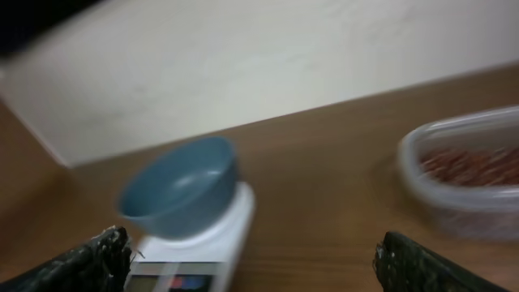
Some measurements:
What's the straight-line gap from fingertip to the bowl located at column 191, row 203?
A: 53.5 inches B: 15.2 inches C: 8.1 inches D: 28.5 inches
C
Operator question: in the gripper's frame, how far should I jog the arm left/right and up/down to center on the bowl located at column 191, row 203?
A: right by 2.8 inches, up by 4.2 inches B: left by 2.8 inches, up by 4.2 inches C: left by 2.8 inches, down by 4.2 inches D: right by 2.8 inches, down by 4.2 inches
C
